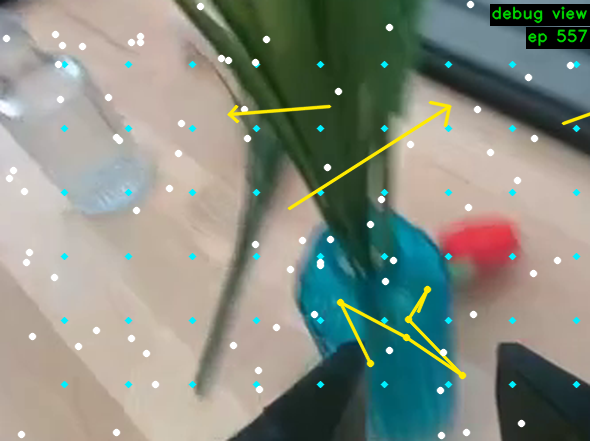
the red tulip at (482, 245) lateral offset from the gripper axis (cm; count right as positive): 4.3
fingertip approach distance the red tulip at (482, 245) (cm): 19.1
